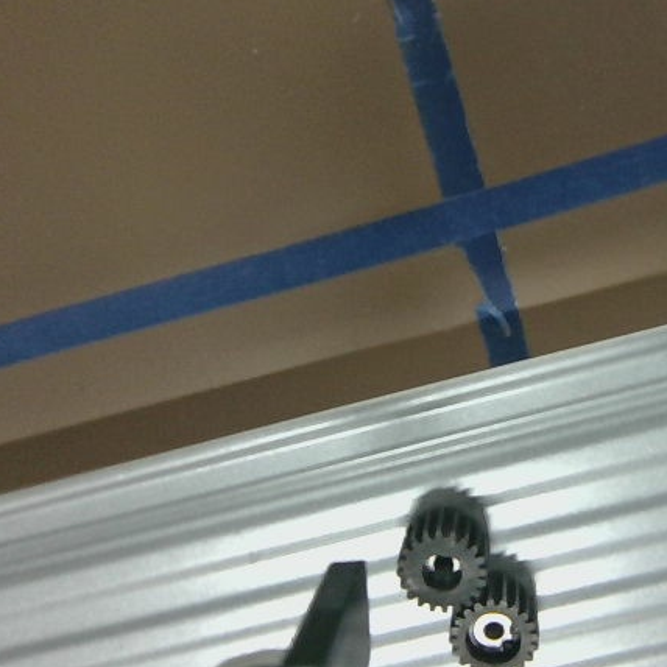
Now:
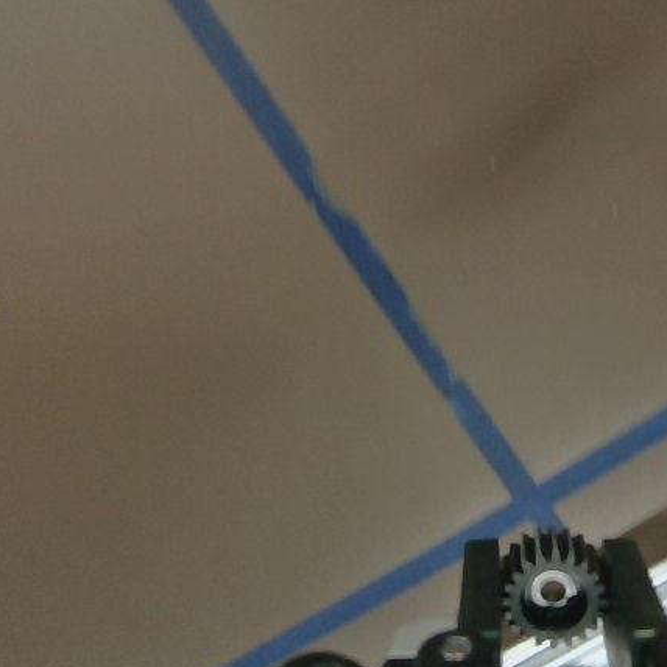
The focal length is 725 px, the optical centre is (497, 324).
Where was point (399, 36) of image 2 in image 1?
out of view
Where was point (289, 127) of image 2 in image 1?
out of view
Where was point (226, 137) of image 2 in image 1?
out of view
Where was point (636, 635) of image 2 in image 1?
on the gripper
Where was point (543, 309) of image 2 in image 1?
out of view
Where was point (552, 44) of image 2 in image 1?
out of view
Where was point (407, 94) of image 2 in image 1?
out of view
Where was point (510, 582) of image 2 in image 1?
on the gripper
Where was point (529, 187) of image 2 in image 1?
out of view
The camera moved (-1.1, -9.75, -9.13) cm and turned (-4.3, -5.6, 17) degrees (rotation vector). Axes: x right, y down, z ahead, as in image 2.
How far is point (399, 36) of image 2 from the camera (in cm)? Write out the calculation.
Same point in image 1: out of view, so can't triangulate
Depth: about 21.5 cm
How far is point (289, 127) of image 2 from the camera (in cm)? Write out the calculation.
Same point in image 1: out of view, so can't triangulate
Depth: about 22.4 cm
